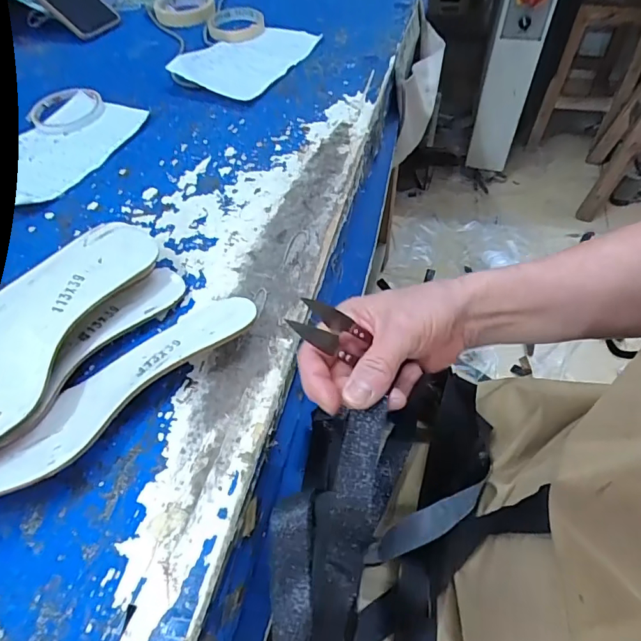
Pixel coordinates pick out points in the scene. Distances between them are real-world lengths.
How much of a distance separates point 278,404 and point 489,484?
0.607 feet

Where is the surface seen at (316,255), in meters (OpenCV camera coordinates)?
(-0.004, -0.059, 0.422)

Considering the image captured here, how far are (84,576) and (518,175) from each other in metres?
1.56

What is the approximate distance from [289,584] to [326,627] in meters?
0.03

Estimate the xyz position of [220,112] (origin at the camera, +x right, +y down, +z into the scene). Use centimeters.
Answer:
(-12.1, -25.2, 56.0)

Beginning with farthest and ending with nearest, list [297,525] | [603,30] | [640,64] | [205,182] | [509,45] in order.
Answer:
[603,30], [640,64], [509,45], [205,182], [297,525]

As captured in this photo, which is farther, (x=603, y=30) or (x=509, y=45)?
(x=603, y=30)

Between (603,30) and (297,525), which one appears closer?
(297,525)

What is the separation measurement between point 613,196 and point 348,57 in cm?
108.6

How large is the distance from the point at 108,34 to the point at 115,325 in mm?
546

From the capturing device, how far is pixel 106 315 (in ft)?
1.23

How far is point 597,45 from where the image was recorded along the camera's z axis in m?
1.49

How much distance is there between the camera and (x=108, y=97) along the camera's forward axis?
581mm

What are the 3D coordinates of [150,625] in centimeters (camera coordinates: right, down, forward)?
(-9.6, 17.3, 26.3)

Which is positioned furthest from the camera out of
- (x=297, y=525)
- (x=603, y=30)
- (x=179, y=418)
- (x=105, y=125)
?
(x=603, y=30)

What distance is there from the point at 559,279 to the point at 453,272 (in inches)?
39.58

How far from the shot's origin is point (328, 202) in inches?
18.20

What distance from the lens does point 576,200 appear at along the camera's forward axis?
1413 mm

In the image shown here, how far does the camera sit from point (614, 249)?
31.6 centimetres

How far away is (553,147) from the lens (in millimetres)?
1539

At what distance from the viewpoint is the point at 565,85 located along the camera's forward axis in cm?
153.4

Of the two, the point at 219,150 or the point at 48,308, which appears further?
the point at 219,150

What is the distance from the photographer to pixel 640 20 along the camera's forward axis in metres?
1.24
